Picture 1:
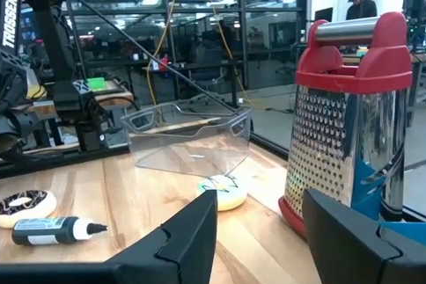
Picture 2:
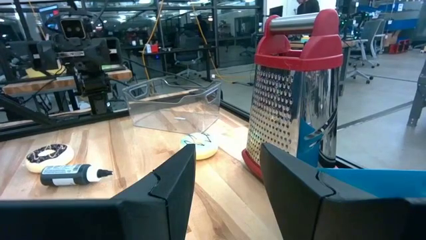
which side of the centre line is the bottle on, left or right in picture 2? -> left
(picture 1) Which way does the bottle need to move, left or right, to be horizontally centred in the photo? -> right
